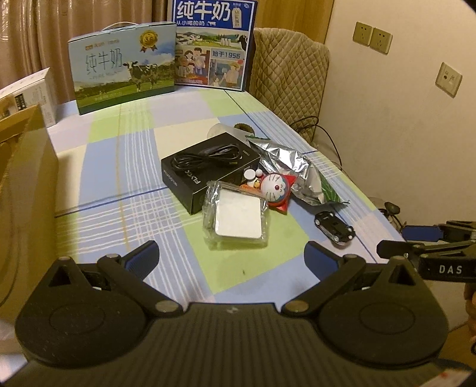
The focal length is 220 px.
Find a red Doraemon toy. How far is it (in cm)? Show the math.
Pixel: (275, 186)
Edges: (270, 206), (279, 174)
Apparent size = √((279 − 270)² + (206 − 174)²) = 33 px
Real size ≈ 4.7 cm
Depth = focal length × real size ÷ apparent size = 220 × 4.7 ÷ 33 = 31.3 cm
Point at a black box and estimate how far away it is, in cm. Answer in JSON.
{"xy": [189, 187], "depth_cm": 27.0}
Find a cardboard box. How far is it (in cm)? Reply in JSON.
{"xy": [121, 65], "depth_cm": 43.2}
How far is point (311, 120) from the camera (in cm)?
95.3
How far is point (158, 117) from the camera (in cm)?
46.4
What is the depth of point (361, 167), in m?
0.841
